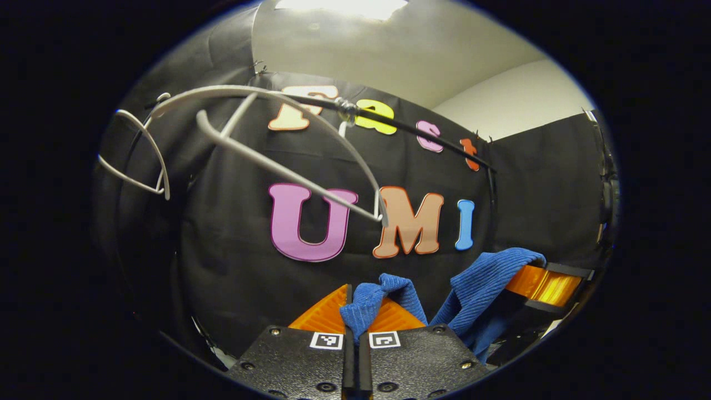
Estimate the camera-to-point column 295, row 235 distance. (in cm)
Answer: 54.5 cm.
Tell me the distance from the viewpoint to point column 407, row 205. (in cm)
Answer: 66.7 cm.
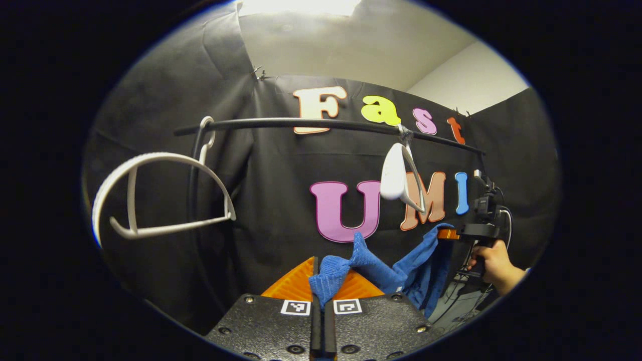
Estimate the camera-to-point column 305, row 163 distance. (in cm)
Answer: 63.0 cm.
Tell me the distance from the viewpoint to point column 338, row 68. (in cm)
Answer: 138.0 cm.
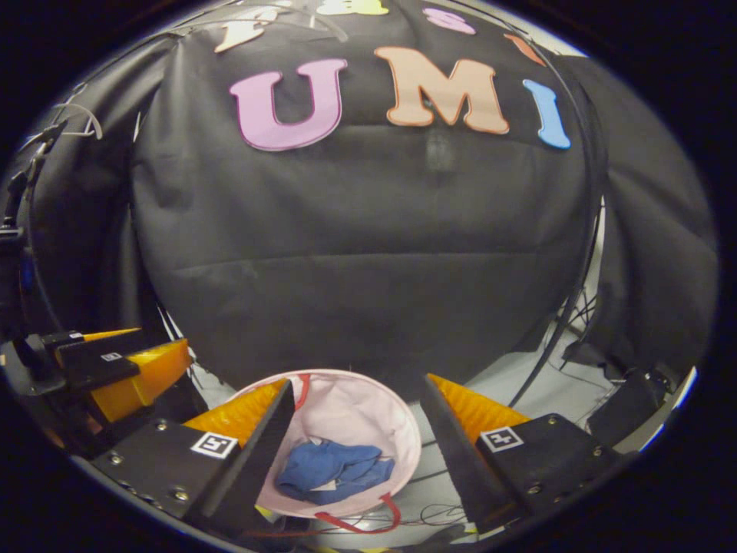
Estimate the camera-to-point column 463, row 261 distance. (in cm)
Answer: 61.0 cm.
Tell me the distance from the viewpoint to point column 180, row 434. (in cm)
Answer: 5.4 cm.
